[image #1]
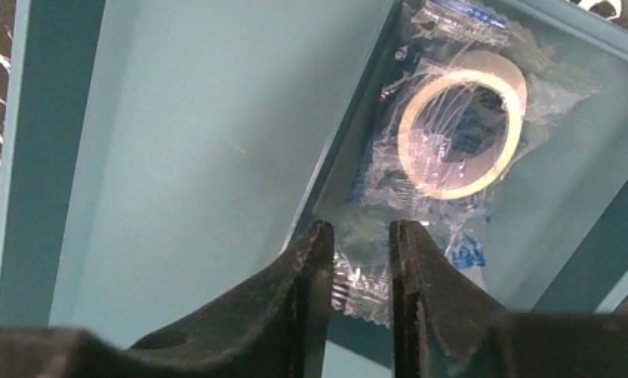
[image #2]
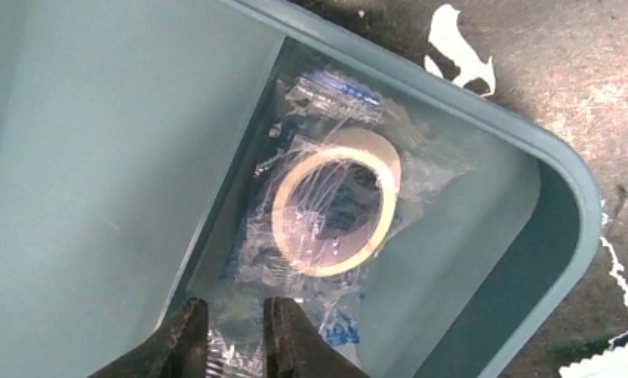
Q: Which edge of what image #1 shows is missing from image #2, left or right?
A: left
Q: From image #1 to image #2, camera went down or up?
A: up
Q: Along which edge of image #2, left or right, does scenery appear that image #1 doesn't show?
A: right
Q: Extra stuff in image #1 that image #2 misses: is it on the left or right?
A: left
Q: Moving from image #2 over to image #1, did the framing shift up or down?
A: down
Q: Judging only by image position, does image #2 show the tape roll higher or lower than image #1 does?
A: lower
